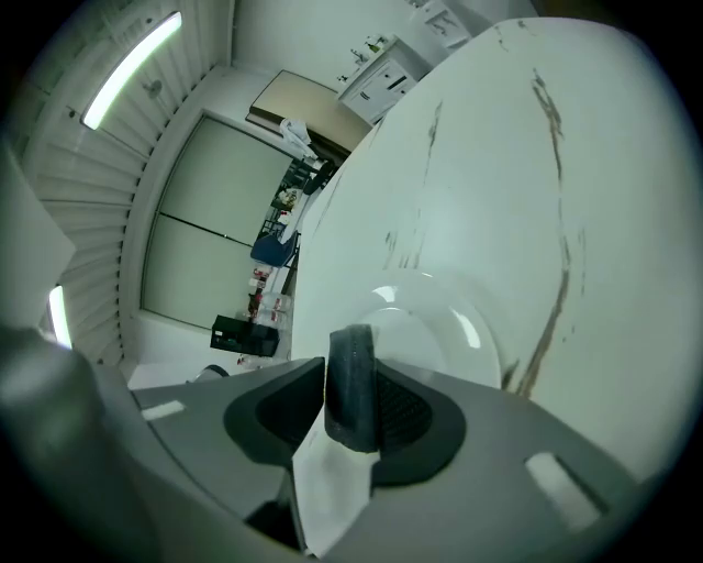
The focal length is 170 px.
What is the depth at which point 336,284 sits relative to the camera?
0.213 m

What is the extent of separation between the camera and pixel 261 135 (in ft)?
6.893

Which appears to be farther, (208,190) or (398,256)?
(208,190)

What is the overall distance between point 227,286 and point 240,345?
43.07 inches

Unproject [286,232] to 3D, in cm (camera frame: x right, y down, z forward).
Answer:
(-109.5, -82.7, 285.0)

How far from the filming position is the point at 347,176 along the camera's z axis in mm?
301

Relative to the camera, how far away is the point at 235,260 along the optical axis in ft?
8.634

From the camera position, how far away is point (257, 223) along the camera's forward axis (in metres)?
2.662

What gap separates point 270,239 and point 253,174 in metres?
1.416

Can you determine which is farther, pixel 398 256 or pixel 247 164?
pixel 247 164

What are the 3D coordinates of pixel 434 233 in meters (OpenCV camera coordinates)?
(0.066, -0.034, 0.116)

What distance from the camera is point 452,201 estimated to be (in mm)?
108

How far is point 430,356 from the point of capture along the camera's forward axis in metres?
0.094

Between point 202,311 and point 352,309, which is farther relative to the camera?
point 202,311

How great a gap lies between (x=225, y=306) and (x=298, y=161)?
10.045 feet

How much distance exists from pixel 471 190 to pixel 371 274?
109 mm

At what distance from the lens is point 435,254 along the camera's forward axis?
111mm
